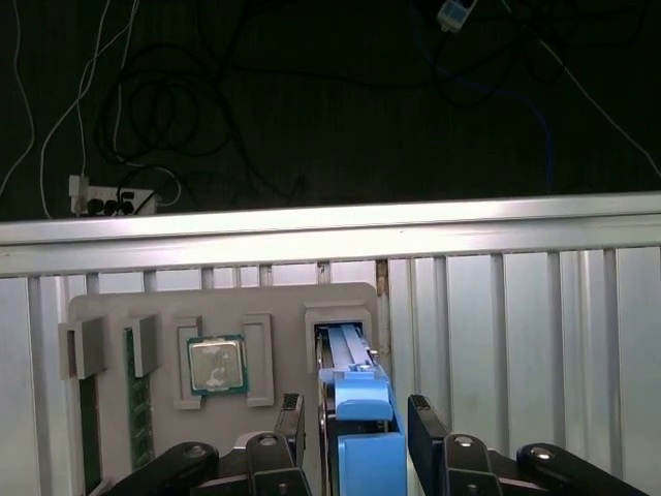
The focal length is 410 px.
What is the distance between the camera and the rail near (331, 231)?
Roughly 281 mm from the viewpoint.
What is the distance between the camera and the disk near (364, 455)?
Roughly 121 mm from the viewpoint.
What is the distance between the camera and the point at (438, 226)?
Roughly 281 mm from the viewpoint.
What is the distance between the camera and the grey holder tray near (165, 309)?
Roughly 270 mm from the viewpoint.
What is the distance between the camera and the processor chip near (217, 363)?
Roughly 260 mm from the viewpoint.
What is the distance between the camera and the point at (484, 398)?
Roughly 283 mm from the viewpoint.
